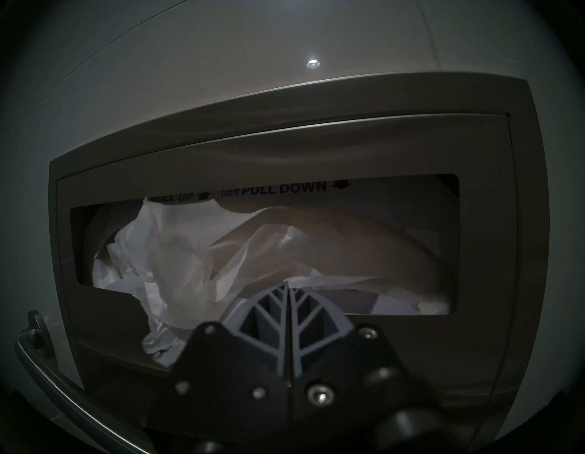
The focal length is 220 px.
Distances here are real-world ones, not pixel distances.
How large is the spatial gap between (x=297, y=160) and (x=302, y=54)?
0.236 ft

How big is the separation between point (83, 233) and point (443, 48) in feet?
1.116

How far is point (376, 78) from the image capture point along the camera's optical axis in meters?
0.115

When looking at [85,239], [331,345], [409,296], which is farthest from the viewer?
[85,239]

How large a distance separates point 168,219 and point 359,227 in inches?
5.23

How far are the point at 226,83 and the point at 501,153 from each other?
175 millimetres

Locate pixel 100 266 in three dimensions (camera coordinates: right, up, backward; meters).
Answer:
(-0.192, -0.042, -0.202)

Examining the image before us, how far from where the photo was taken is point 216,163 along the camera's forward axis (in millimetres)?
142

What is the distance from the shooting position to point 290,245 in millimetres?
150

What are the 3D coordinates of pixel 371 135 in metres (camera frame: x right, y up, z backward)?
(0.045, 0.049, -0.117)

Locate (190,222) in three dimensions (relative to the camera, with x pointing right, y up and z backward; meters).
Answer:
(-0.067, 0.002, -0.149)

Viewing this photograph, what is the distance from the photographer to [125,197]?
165 millimetres

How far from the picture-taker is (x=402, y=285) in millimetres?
140

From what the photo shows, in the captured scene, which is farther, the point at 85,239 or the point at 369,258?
the point at 85,239

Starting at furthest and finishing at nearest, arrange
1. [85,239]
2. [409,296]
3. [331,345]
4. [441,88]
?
[85,239]
[409,296]
[441,88]
[331,345]

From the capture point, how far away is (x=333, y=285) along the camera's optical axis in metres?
0.145

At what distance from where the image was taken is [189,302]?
13.7 centimetres

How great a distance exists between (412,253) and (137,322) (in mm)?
222

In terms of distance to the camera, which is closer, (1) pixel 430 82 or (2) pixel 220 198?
(1) pixel 430 82

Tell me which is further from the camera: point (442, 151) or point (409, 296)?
point (409, 296)

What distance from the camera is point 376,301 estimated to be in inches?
5.44

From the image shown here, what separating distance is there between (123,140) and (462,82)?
0.240 metres

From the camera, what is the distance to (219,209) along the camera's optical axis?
0.148 meters
